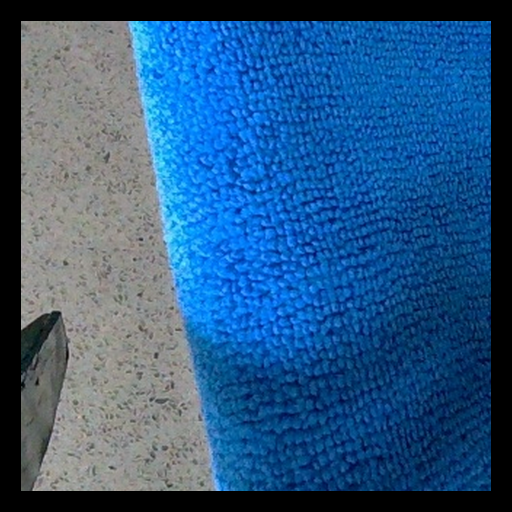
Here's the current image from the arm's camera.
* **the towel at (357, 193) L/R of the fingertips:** Right.
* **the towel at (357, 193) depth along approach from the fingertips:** 1.0 cm.
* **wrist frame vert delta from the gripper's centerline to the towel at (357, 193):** Up: 2.3 cm.
